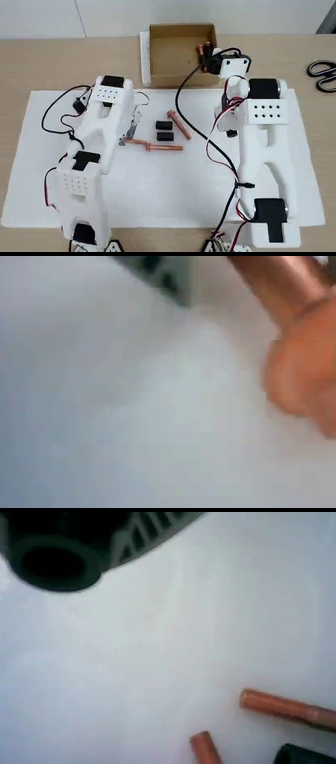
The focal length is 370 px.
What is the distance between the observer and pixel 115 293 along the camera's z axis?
131 millimetres

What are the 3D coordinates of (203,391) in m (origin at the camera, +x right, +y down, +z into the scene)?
(0.014, 0.004, 0.144)

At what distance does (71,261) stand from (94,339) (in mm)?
30

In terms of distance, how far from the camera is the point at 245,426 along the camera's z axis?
0.15 metres

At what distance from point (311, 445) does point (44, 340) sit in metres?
0.11

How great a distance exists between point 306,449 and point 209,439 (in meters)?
0.04

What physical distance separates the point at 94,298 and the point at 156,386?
4.1cm

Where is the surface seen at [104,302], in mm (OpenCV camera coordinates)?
(-23, -29, 135)

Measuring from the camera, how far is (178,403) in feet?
0.50

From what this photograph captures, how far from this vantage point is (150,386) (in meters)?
0.15

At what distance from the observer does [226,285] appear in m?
0.12

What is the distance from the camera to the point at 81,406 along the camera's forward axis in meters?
0.17

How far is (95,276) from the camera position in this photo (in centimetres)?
13.0

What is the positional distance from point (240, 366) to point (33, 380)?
9.1 centimetres

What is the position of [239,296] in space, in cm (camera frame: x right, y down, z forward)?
(2.3, -2.8, 11.9)

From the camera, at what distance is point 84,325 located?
0.14 m

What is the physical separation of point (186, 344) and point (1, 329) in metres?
0.08

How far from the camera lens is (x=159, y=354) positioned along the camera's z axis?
14.0cm
